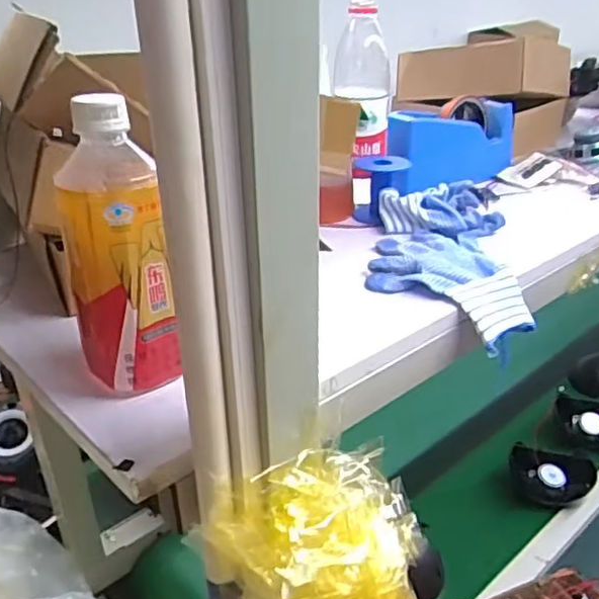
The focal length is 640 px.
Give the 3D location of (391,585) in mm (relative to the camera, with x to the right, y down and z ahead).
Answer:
(46, 144, 315)

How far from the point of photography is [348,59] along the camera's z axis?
0.71 m

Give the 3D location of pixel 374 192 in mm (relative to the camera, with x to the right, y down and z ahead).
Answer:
(85, -119, 712)

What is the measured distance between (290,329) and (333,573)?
0.12m

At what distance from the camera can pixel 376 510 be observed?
1.129 ft

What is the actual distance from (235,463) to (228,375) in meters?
0.06

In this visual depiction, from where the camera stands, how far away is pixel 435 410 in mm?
1166

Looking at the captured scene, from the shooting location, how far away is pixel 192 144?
26.9 centimetres

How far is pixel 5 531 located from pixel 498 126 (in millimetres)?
828

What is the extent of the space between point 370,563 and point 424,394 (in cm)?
87.0

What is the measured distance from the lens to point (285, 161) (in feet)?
0.95

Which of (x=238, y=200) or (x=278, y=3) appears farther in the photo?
(x=238, y=200)

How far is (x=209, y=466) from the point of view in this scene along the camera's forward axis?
0.35 metres

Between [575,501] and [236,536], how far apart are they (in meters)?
0.79

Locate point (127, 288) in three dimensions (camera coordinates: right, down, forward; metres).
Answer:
(-0.104, -0.006, 0.394)

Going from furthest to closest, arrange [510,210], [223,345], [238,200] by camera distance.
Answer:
[510,210]
[223,345]
[238,200]

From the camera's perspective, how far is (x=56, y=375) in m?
0.45

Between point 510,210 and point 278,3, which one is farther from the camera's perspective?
point 510,210

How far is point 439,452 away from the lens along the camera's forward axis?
1025mm

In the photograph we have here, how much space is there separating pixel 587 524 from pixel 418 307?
2.062 ft

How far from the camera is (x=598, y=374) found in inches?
48.93

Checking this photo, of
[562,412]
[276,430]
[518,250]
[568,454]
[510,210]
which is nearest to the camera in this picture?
[276,430]
